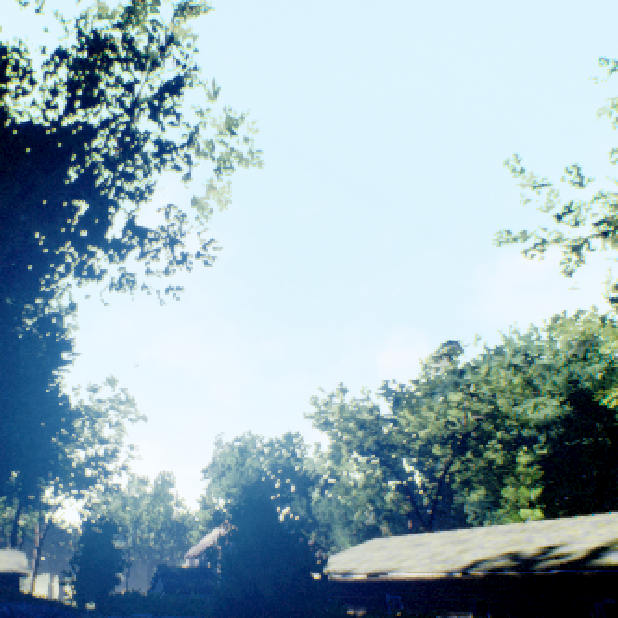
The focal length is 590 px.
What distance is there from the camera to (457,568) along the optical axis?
22866 millimetres

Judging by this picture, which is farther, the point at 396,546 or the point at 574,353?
the point at 574,353

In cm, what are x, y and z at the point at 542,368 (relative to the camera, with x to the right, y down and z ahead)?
(2675, 763, 7622)

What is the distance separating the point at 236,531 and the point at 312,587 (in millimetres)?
2148

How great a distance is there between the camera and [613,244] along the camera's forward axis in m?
30.5

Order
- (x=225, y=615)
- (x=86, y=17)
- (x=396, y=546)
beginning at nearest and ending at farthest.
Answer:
(x=225, y=615) < (x=86, y=17) < (x=396, y=546)

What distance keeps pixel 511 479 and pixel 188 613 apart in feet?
187

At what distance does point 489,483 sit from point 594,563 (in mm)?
65493

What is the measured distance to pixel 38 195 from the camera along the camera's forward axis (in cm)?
1758

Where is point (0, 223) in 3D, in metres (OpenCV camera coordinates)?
(-8.85, -2.48, 16.23)

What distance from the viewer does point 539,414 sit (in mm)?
72012

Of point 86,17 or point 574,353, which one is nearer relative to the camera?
point 86,17

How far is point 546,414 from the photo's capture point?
75877mm

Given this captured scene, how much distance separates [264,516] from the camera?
13443 millimetres

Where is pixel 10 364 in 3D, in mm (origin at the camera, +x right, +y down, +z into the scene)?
(-17300, 3144, 31862)

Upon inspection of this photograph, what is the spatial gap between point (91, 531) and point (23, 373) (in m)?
11.5

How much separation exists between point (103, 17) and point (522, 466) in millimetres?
67939

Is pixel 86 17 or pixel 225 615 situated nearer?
pixel 225 615

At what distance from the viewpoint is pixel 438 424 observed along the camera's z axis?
48.6 metres

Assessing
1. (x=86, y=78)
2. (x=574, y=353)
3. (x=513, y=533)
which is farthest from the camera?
(x=574, y=353)

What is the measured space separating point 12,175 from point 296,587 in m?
19.0

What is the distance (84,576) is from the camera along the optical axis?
33.0 m

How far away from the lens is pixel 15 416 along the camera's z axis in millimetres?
31698
